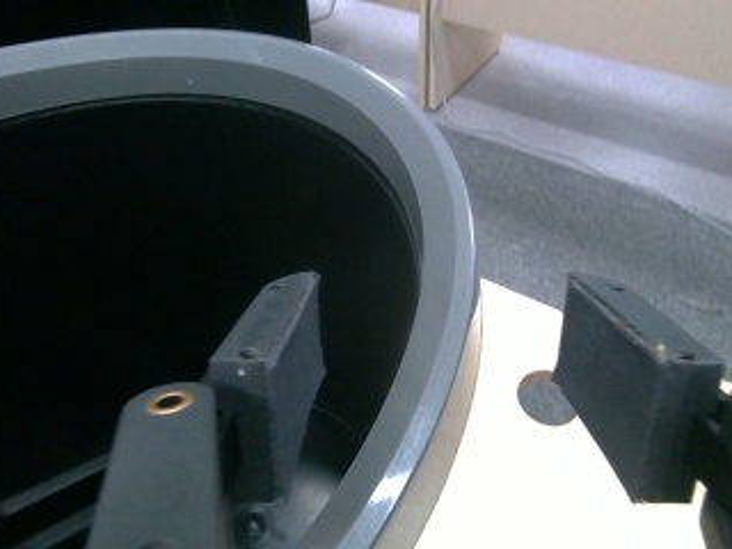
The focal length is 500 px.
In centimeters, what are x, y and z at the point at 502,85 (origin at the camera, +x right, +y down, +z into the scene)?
(52.2, -72.2, 187.1)

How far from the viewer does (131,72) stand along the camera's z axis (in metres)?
0.207

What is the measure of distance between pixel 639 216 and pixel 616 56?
447mm

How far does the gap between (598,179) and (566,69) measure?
68.1 cm

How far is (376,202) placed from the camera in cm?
17.5

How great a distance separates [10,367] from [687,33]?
1494 millimetres

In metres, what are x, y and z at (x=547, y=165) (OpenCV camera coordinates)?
(0.577, -0.344, 1.541)

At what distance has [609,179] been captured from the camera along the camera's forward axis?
148.7cm

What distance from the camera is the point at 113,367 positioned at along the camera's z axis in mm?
258

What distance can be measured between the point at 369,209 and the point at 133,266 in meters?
0.131

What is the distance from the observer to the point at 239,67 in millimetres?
197

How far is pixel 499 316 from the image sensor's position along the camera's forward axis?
1.440ft

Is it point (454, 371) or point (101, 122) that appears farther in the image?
point (101, 122)

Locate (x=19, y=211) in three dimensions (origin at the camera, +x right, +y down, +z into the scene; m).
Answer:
(-0.148, -0.027, 0.221)

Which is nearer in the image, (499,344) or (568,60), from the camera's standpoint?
(499,344)

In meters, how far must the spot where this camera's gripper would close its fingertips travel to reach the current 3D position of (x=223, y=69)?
0.143

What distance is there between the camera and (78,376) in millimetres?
251

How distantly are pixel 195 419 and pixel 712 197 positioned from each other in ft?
5.650

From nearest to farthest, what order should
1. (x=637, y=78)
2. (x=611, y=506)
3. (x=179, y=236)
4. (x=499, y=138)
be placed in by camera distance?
(x=179, y=236) → (x=611, y=506) → (x=499, y=138) → (x=637, y=78)

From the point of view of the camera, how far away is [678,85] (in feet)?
5.943

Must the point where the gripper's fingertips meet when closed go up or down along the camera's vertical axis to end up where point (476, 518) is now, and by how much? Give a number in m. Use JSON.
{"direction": "down", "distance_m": 0.159}

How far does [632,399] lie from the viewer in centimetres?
7.5

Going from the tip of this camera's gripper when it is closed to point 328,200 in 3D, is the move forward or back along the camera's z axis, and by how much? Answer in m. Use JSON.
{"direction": "forward", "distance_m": 0.087}

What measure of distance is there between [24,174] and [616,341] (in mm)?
236

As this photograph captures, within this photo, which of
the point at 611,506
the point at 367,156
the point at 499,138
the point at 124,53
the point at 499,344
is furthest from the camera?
the point at 499,138

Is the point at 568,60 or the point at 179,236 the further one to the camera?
the point at 568,60

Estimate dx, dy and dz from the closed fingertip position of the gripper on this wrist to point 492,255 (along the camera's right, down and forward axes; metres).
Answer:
(0.325, -0.058, 1.203)
